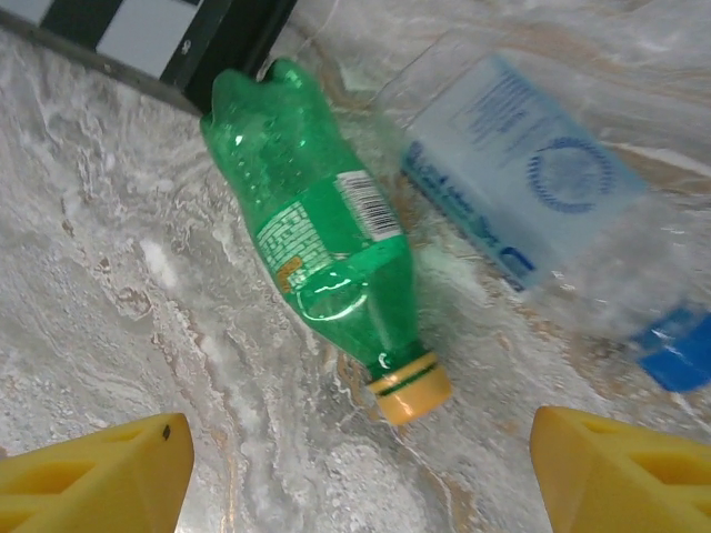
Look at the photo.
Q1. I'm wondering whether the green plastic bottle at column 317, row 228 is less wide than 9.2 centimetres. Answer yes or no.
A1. Yes

